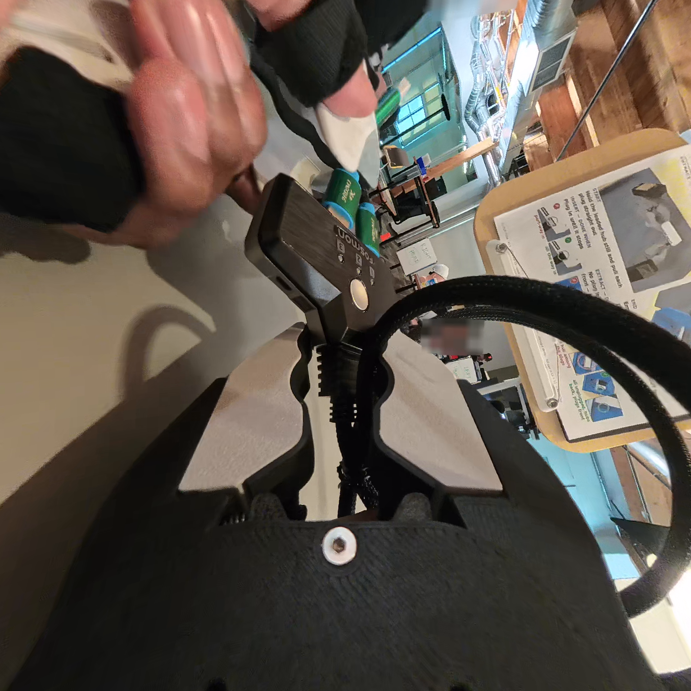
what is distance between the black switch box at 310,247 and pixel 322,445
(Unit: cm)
about 13.2cm

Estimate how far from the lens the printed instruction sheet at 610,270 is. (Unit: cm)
about 32.9cm

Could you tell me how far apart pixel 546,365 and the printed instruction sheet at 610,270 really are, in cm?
about 12.6cm

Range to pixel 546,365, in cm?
about 35.0cm

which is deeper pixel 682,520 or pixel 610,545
pixel 610,545

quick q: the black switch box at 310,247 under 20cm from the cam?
yes

